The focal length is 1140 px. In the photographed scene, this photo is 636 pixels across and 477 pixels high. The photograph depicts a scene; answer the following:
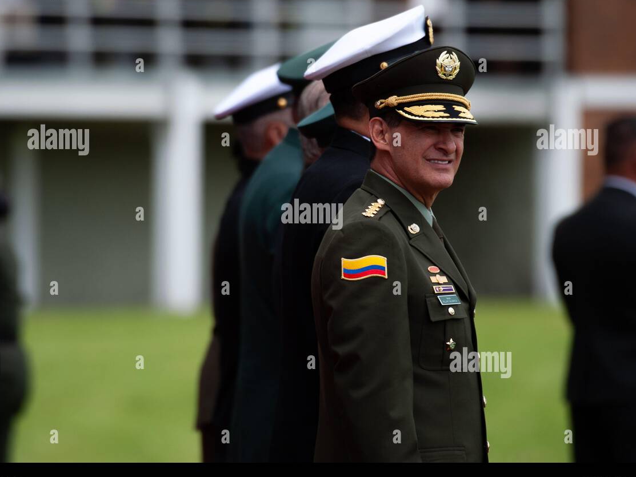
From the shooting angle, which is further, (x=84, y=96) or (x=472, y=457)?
(x=84, y=96)

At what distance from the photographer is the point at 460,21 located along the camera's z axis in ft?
65.0

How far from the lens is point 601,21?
68.5 ft

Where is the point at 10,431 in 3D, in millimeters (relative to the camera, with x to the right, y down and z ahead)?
(-1492, 936, 5514)

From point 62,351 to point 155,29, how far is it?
7274 mm

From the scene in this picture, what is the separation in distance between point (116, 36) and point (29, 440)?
11.1 m

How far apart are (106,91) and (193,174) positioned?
6.65 ft

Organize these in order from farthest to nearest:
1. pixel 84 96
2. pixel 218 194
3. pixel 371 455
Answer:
pixel 218 194, pixel 84 96, pixel 371 455

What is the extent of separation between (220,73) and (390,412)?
681 inches

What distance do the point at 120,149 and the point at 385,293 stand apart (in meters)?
19.9

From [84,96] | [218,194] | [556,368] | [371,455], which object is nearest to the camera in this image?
[371,455]

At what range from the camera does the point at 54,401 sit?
11.5m

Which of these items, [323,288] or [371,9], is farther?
[371,9]

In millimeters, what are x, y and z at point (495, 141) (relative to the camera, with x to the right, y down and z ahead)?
(3364, -1828, 21600)

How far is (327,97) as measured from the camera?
3.58 m

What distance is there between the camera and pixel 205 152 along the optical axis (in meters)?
21.9

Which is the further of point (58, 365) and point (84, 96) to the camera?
point (84, 96)

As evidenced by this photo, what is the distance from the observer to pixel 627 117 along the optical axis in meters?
5.04

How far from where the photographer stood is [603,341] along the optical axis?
181 inches

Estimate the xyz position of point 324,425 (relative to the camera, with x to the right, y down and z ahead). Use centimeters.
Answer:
(2, 46, 282)

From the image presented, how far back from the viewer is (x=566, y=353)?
13.6 m

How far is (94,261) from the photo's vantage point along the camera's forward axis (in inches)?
868

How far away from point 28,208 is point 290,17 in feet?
19.6
